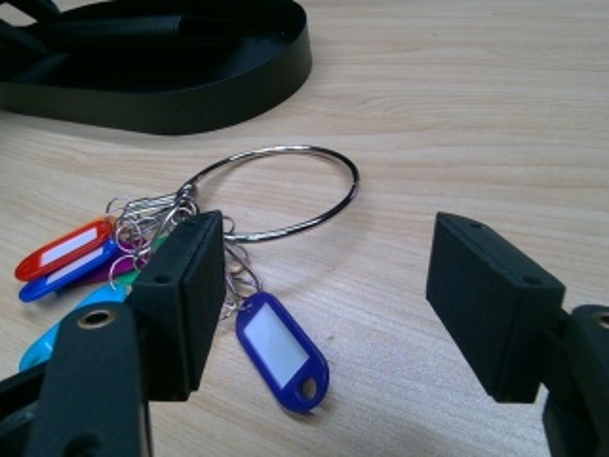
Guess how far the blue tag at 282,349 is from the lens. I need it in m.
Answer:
Roughly 0.140 meters.
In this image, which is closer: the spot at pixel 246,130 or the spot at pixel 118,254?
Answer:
That's the spot at pixel 118,254.
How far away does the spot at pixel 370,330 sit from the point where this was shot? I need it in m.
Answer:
It's roughly 0.150 meters from the lens.
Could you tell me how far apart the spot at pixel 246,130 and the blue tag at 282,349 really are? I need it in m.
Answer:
About 0.155 meters.
